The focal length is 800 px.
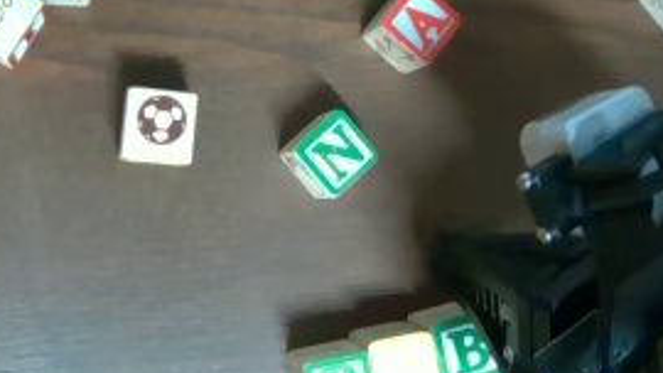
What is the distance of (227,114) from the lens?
0.372 m

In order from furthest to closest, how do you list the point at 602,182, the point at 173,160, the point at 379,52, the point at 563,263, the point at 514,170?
the point at 514,170
the point at 379,52
the point at 173,160
the point at 563,263
the point at 602,182

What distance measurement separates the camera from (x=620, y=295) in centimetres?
26.9

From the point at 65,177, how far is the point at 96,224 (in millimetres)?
25

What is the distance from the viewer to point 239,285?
37.3cm

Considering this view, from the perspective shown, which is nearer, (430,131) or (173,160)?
(173,160)

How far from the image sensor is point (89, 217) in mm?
353

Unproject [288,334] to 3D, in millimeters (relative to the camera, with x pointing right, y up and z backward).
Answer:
(-21, -68, -379)

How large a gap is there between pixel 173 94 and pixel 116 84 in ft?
0.130

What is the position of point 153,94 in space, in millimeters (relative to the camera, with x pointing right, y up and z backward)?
(-76, 39, -332)

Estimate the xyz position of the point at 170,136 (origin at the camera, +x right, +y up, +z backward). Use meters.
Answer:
(-0.069, 0.021, -0.334)

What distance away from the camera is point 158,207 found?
36.2cm

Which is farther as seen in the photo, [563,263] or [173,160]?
[173,160]

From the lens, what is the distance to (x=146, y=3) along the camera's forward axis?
1.188 ft

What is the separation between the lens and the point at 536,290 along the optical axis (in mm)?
298

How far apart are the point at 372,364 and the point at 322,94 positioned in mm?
126

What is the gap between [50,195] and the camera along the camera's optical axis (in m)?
0.348

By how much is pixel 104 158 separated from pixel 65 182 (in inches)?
0.81

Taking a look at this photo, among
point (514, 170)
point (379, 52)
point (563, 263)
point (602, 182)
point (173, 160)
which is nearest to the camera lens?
point (602, 182)

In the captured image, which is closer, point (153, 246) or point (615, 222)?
point (615, 222)

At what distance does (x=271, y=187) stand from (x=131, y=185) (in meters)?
0.065

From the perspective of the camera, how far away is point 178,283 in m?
0.364

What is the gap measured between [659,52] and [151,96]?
0.904 ft
